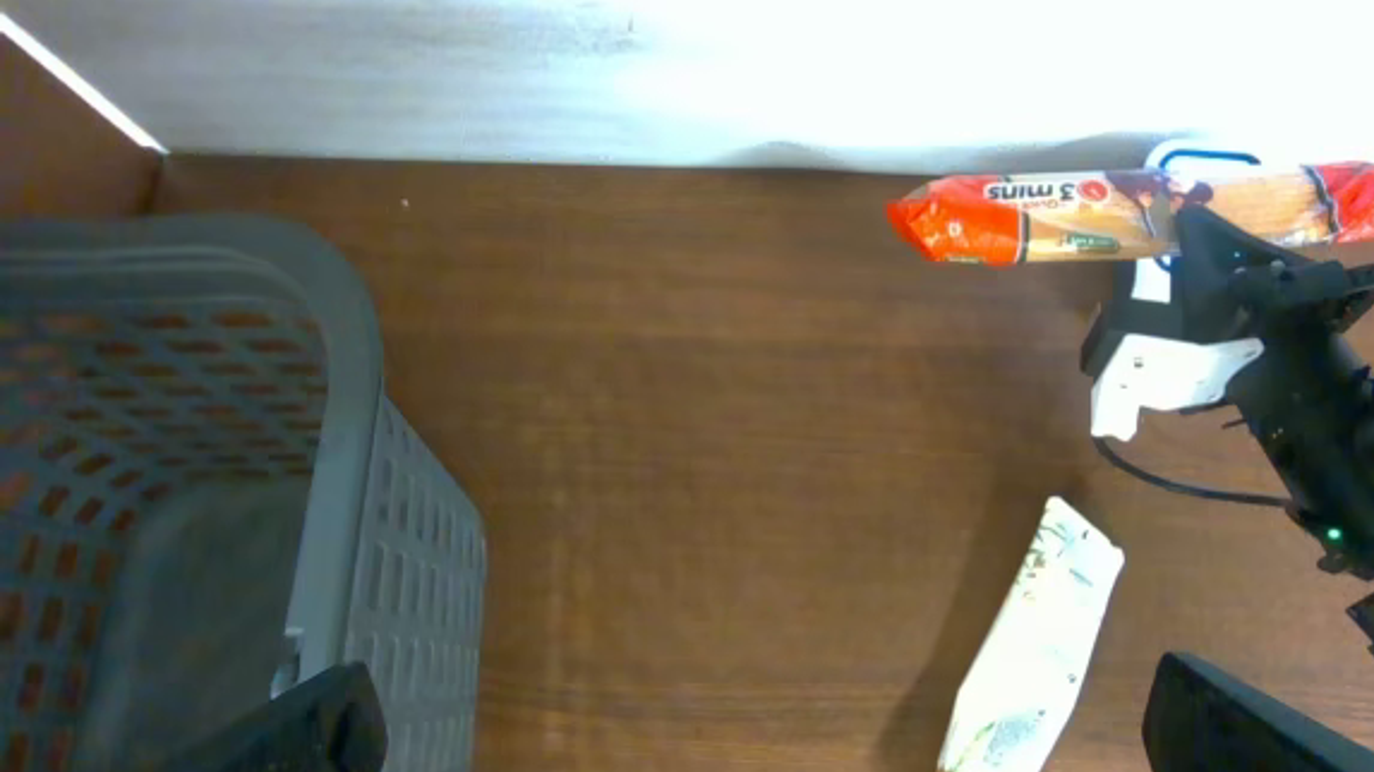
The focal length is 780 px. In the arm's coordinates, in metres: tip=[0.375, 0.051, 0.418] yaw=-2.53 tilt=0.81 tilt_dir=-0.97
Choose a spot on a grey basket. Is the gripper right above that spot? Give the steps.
Grey basket: pixel (195, 351)
Spot straight below the gripper: (764, 710)
Gap right in the picture ≈ -0.261 m
Gap up in the picture ≈ 0.151 m
Picture right, in the arm's axes = (cos(yaw), sin(yaw)) = (cos(-2.53), sin(-2.53)) = (-0.819, -0.574)
Picture up, in the arm's axes = (-sin(yaw), cos(yaw)) = (0.574, -0.819)
Move = gap right × picture right + gap up × picture up = -0.261 × (-0.819, -0.574) + 0.151 × (0.574, -0.819) = (0.300, 0.026) m
Goal = tip + move = (0.375, 0.051) + (0.300, 0.026) = (0.675, 0.077) m
Length of the move = √(0.300² + 0.026²) = 0.301 m
Lined up (within 0.02 m)? 0.301 ≥ 0.02, so no
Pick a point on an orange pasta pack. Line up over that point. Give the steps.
Orange pasta pack: pixel (1063, 216)
Spot straight below the gripper: (764, 710)
Gap right in the picture ≈ 0.175 m
Gap up in the picture ≈ 0.274 m
Picture right, in the arm's axes = (cos(yaw), sin(yaw)) = (cos(-2.53), sin(-2.53)) = (-0.819, -0.574)
Picture up, in the arm's axes = (-sin(yaw), cos(yaw)) = (0.574, -0.819)
Move = gap right × picture right + gap up × picture up = 0.175 × (-0.819, -0.574) + 0.274 × (0.574, -0.819) = (0.014, -0.325) m
Goal = tip + move = (0.375, 0.051) + (0.014, -0.325) = (0.389, -0.274) m
Length of the move = √(0.014² + (-0.325)²) = 0.325 m
Lined up to begin with (within 0.02 m)? 0.325 ≥ 0.02, so no
